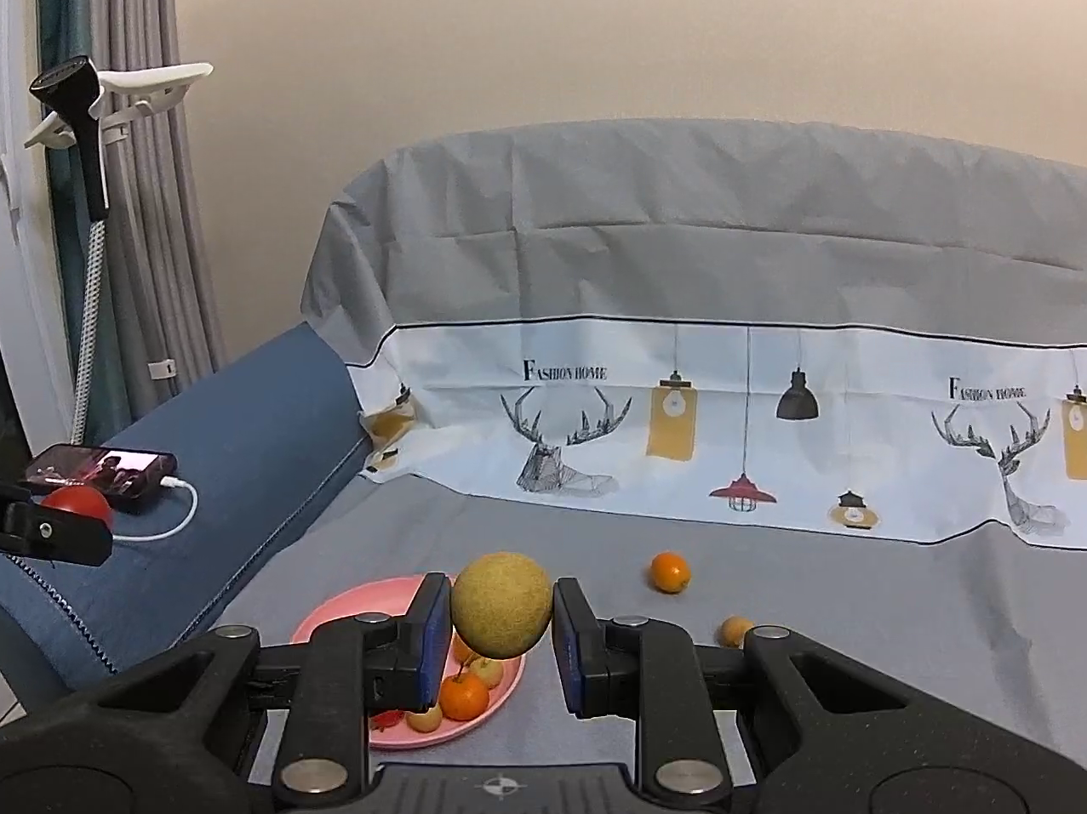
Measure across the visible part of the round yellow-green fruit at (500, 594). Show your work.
Physical size ≈ 2.4 cm
Opposite edges: (500, 552), (500, 659)
Size in the image = 659 - 552 = 107 px
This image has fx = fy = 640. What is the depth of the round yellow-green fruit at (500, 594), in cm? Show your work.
Distance = focal length * physical size / size in the image = 640 * 2.4 / 107 = 14.4 cm
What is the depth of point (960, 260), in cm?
68.9
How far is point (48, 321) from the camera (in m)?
1.017
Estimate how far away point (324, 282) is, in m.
0.916
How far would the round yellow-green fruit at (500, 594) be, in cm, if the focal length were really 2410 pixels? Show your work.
Distance = focal length * physical size / size in the image = 2410 * 2.4 / 107 = 54.1 cm
